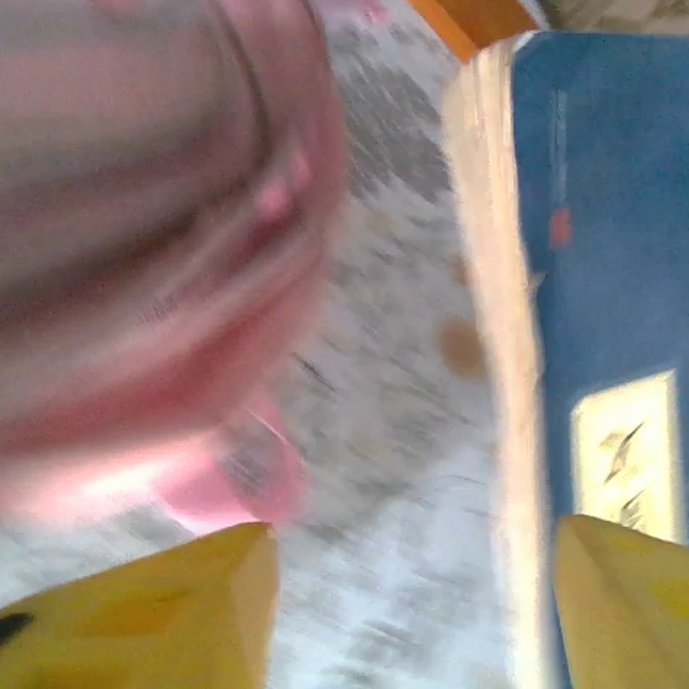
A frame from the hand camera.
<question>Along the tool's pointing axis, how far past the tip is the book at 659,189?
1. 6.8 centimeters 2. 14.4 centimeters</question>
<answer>1</answer>
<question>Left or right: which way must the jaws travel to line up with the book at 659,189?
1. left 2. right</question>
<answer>2</answer>
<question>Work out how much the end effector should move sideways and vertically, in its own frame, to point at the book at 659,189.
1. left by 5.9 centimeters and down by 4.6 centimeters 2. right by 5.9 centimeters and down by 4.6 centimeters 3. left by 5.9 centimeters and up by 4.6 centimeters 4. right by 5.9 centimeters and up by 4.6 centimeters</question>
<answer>4</answer>
